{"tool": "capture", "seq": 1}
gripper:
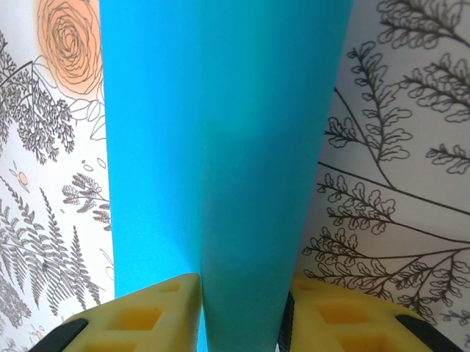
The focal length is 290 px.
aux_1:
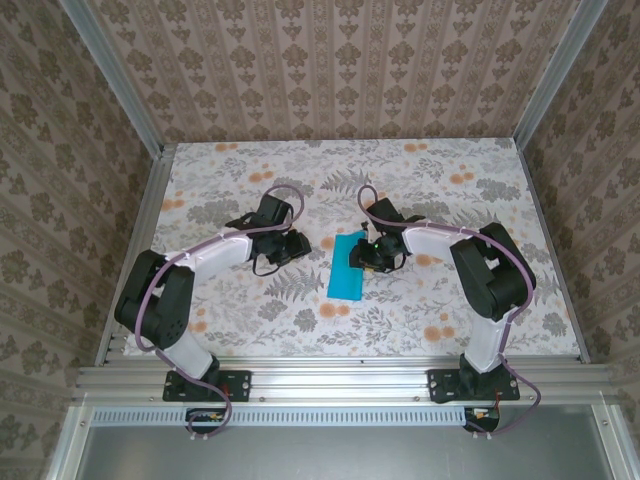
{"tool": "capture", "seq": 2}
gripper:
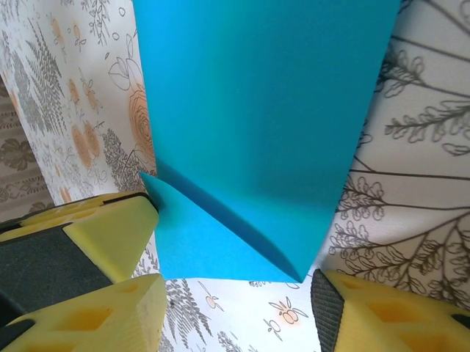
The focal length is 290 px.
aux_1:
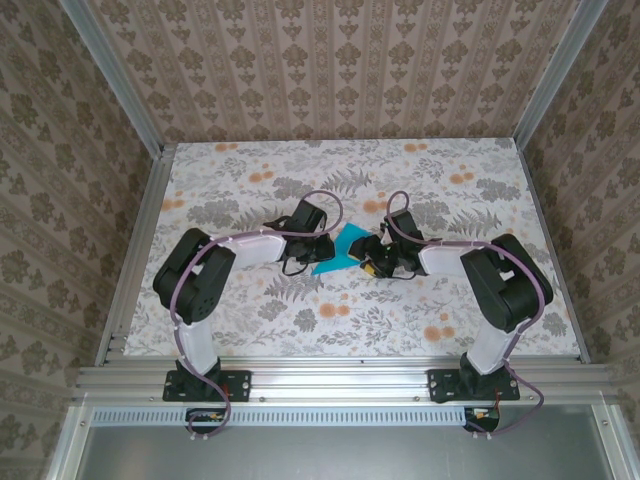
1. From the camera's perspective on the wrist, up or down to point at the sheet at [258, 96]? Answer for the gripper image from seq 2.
Seen from the hand camera, aiming at the sheet at [258, 96] calls for a shift up.
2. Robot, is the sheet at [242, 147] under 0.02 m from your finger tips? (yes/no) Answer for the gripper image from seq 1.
no
